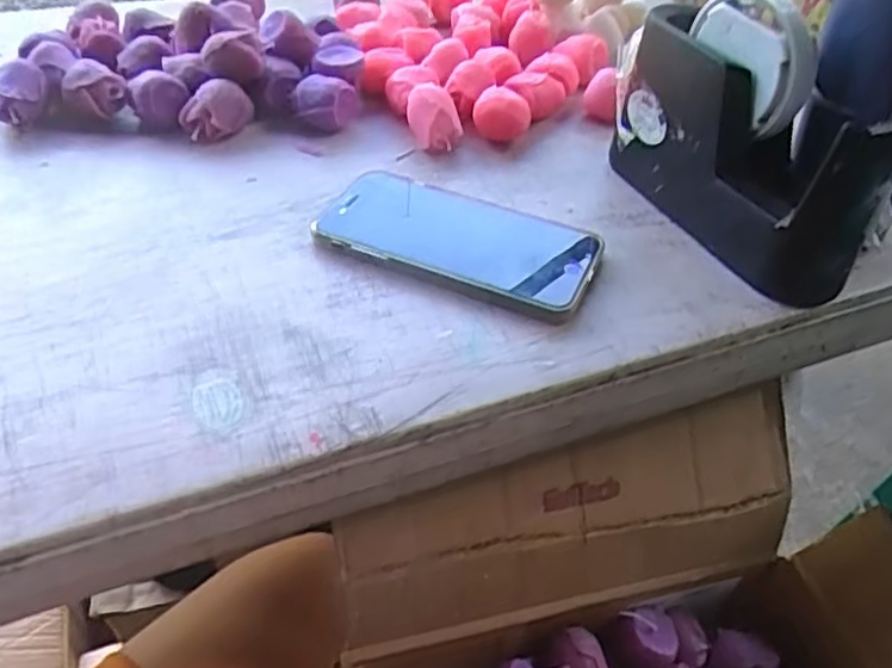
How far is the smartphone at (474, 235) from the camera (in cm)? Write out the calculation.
Edge pixels: (333, 201), (590, 282)
Physical size across the view: about 15.8 cm
Apparent size = sqrt((590 - 333)^2 + (282 - 201)^2) = 269 px
Focal length: about 750 px
Depth = focal length * physical size / apparent size = 750 * 15.8 / 269 = 44.1 cm
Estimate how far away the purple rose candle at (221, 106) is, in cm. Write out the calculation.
Edge pixels: (188, 134), (243, 89)
Physical size across the view: about 4.9 cm
Apparent size = sqrt((243 - 188)^2 + (134 - 89)^2) = 71 px
Depth = focal length * physical size / apparent size = 750 * 4.9 / 71 = 51.8 cm
